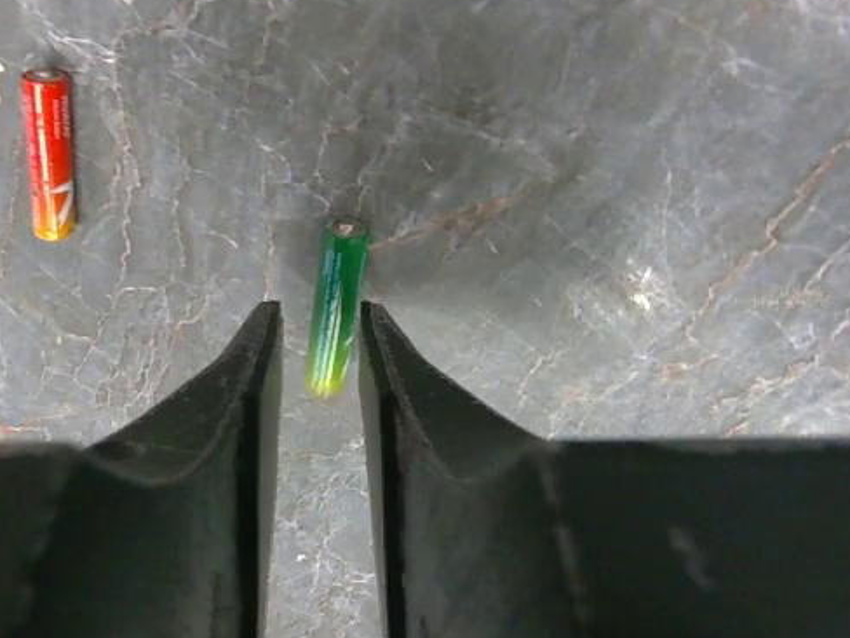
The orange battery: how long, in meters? 0.044
